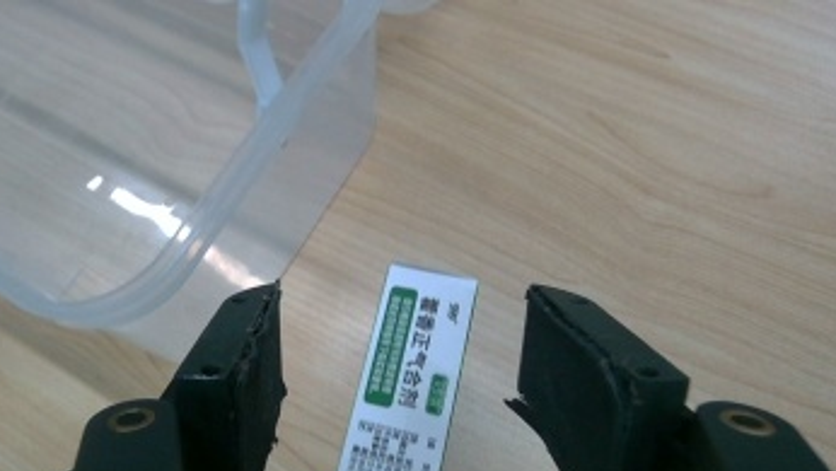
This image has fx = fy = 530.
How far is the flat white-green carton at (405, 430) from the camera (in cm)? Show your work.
Real span ≈ 2.7 cm
Edge pixels: (351, 420), (446, 439)
Apparent span = √((446 - 351)² + (439 - 420)²) = 97 px
Distance = focal length · real span / apparent span = 530 · 2.7 / 97 = 14.8 cm
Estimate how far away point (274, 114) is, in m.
0.172
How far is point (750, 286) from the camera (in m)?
0.250
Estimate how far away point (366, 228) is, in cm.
27.0
